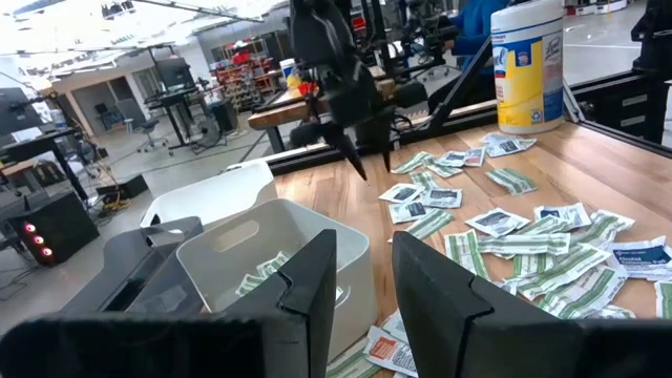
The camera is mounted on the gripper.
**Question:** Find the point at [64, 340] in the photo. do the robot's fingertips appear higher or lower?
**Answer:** higher

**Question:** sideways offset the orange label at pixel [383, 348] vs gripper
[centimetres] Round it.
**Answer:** 3 right

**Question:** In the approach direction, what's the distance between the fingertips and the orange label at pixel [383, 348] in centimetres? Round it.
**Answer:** 13

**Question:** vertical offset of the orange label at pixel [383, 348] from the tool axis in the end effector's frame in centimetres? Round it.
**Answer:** 17 down

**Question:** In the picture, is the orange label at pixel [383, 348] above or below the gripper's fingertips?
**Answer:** below

